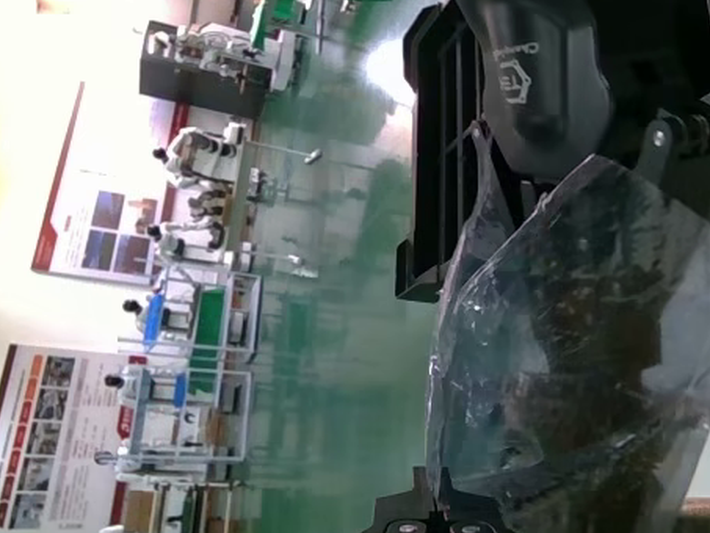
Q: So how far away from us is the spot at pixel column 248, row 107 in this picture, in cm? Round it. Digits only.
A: 826
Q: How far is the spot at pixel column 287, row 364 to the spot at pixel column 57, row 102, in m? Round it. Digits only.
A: 5.17
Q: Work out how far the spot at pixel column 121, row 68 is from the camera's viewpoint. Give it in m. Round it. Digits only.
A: 8.49
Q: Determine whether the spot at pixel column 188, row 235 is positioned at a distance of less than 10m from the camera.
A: yep
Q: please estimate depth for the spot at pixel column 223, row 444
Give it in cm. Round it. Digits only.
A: 659
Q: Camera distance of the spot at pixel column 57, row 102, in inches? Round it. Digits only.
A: 319
